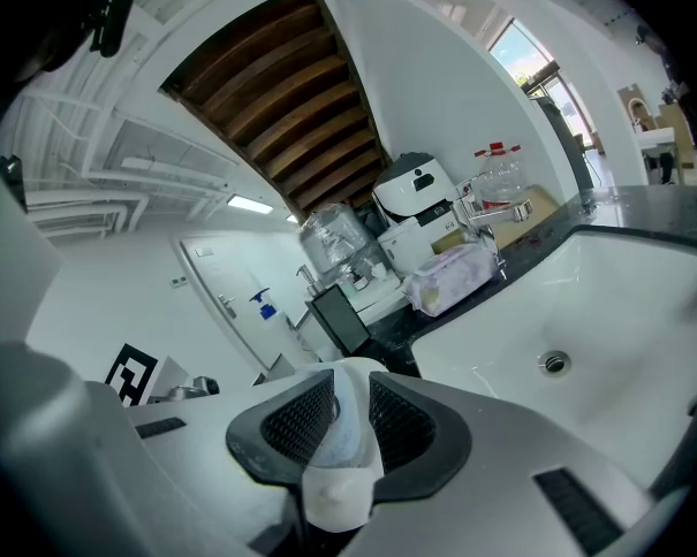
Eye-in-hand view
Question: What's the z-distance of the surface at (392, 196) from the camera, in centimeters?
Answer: 114.6 centimeters

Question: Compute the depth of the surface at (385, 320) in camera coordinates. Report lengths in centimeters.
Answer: 35.5 centimeters

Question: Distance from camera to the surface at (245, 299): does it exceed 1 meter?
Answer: yes

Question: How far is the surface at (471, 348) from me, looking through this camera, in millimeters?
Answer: 186 millimeters

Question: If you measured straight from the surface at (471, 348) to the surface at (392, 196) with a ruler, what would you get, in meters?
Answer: 1.181 meters

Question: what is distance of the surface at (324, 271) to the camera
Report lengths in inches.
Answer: 52.2 inches

